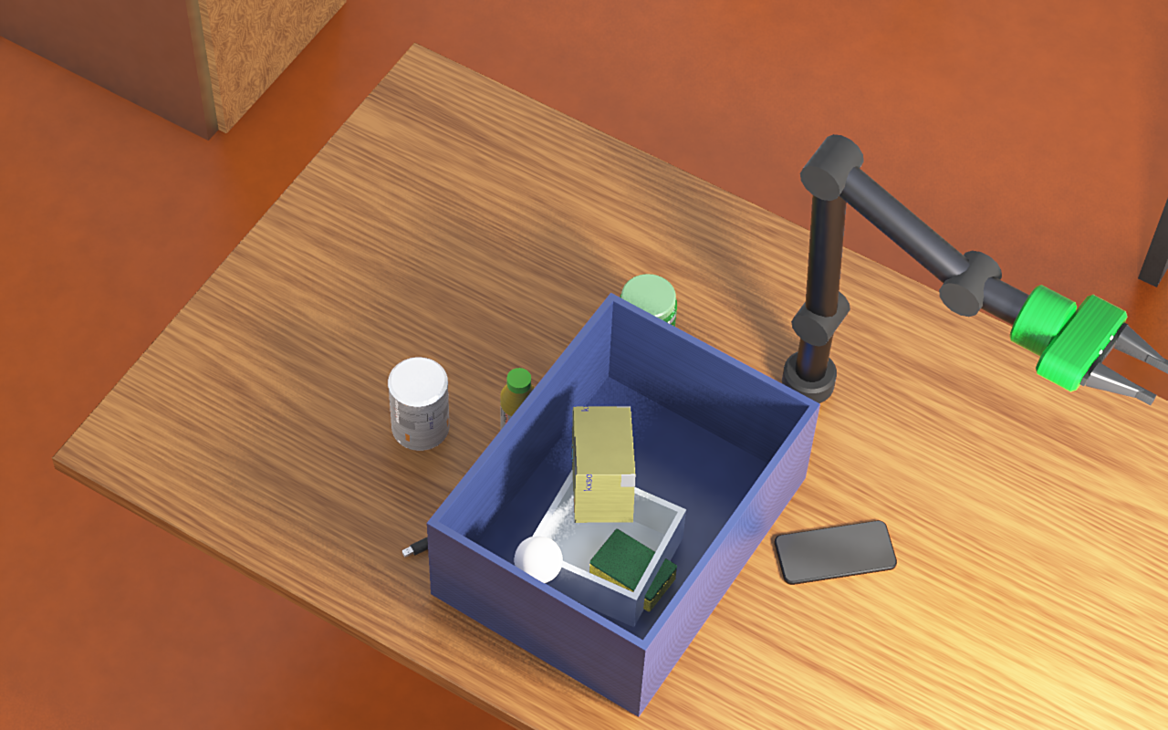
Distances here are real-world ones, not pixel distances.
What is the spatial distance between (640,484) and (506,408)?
198mm

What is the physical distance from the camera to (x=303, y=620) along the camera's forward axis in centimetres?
359.0

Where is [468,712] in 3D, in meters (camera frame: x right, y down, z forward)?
(-0.174, 0.523, 3.509)

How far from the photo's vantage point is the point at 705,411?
2960 mm

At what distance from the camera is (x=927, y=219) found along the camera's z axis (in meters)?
4.07

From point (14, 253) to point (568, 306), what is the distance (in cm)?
129.6

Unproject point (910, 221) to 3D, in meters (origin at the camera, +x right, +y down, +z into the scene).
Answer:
(0.375, -0.165, 2.677)

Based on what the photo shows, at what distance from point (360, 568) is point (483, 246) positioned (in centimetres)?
51.8

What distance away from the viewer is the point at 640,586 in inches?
109.48

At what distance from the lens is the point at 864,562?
9.449ft

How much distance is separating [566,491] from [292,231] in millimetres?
588

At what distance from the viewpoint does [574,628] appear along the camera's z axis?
8.812 ft

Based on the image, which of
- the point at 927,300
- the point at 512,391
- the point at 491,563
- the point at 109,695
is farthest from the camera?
the point at 109,695

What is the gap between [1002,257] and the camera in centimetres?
402.4

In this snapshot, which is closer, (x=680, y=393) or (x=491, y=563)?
(x=491, y=563)

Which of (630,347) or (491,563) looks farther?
(630,347)

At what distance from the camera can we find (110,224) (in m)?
4.01
